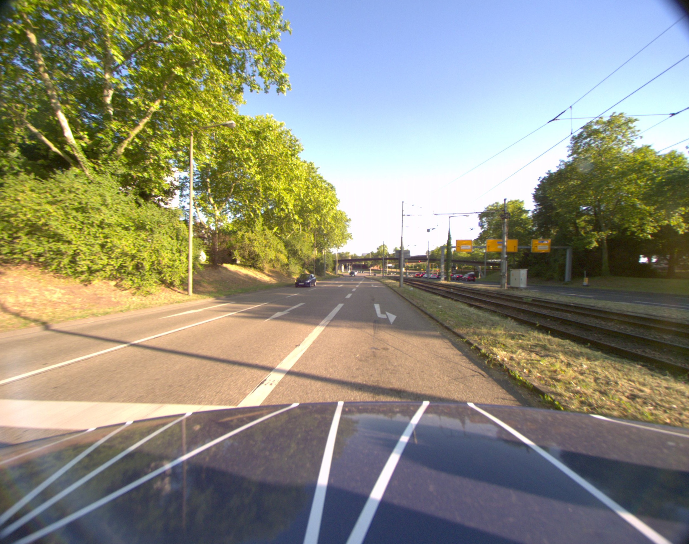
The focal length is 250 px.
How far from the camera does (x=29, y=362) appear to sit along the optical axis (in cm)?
480

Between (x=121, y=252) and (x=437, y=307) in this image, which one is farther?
(x=121, y=252)

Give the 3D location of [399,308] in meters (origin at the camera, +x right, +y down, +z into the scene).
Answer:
(2.55, 1.70, 11.84)

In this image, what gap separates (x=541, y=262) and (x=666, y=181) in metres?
29.0

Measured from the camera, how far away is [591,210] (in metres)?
40.9

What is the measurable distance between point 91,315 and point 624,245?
2224 inches

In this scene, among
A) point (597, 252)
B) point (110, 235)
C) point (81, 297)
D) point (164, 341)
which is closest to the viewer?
point (164, 341)

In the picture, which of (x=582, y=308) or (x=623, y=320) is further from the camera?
(x=582, y=308)

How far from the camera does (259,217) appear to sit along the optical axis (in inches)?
1308

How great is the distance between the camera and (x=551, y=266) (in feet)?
151

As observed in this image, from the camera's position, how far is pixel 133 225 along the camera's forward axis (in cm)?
1335

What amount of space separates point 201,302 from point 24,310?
6.03 m

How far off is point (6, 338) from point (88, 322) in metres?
1.88

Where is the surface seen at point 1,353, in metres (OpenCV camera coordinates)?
(-7.39, 1.76, 5.31)

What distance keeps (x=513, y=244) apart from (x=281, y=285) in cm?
3554

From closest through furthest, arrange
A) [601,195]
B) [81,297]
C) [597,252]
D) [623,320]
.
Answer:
[623,320]
[81,297]
[601,195]
[597,252]

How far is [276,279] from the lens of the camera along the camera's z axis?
32.4 metres

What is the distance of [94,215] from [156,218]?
315 centimetres

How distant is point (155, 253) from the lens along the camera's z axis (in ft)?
42.3

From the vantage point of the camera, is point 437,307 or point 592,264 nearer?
point 437,307

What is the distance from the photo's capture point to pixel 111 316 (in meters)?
8.98

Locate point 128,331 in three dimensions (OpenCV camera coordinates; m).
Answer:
(-6.34, 1.75, 7.29)

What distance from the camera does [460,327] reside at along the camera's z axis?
703cm
